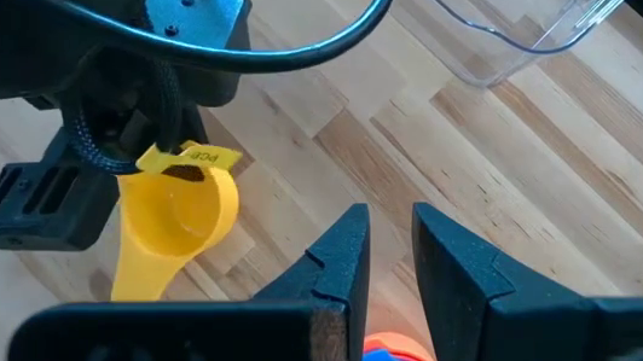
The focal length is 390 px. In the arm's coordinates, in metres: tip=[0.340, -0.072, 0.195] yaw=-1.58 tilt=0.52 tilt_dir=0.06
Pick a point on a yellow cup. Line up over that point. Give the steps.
Yellow cup: at (178, 211)
Spot straight below the gripper: (380, 216)
Error right in the image ≈ -0.152 m
Error up in the image ≈ 0.003 m
Image right, in the arm's axes = (cos(yaw), sin(yaw)) = (cos(-1.58), sin(-1.58)) = (-0.009, -1.000)
Image up, in the arm's axes = (-sin(yaw), cos(yaw)) = (1.000, -0.009)
Move = error right × image right + error up × image up = -0.152 × (-0.009, -1.000) + 0.003 × (1.000, -0.009) = (0.004, 0.152) m
Target = tip + move = (0.340, -0.072) + (0.004, 0.152) = (0.344, 0.080) m
Distance to move = √(0.004² + 0.152²) = 0.152 m
Already lined up (within 0.02 m)? 0.152 ≥ 0.02, so no
